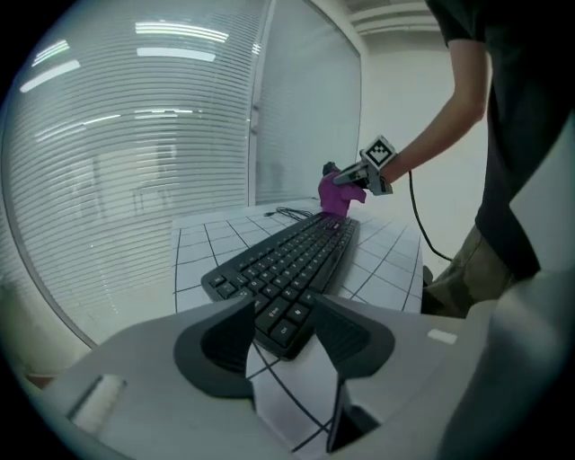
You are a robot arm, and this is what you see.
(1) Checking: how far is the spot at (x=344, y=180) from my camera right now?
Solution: approx. 38 cm
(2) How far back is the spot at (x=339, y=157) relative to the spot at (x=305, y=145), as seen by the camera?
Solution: approx. 25 cm
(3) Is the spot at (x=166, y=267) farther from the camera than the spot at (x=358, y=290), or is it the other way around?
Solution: the spot at (x=166, y=267)
